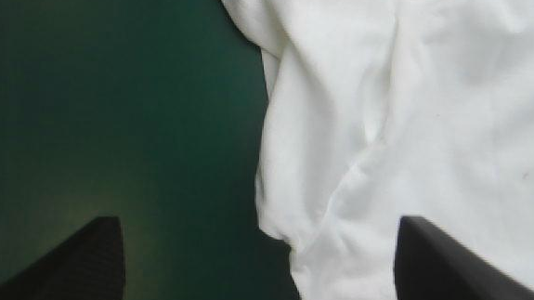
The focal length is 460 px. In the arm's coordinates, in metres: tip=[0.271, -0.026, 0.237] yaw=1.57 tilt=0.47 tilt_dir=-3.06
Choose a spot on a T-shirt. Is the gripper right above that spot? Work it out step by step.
T-shirt: pixel (409, 38)
Going straight down, the gripper lands at: (272, 211)
Offset right in the picture ≈ 0.086 m
Offset up in the picture ≈ 0.101 m
Picture right, in the arm's axes = (cos(yaw), sin(yaw)) = (cos(1.57), sin(1.57)) = (0.001, 1.000)
Picture up, in the arm's axes = (-sin(yaw), cos(yaw)) = (-1.000, 0.001)
Move = offset right × picture right + offset up × picture up = 0.086 × (0.001, 1.000) + 0.101 × (-1.000, 0.001) = (-0.101, 0.086) m
Goal = tip + move = (0.271, -0.026) + (-0.101, 0.086) = (0.170, 0.060) m
Distance to move = √((-0.101)² + 0.086²) = 0.133 m
Lined up (within 0.02 m)? 0.133 ≥ 0.02, so no
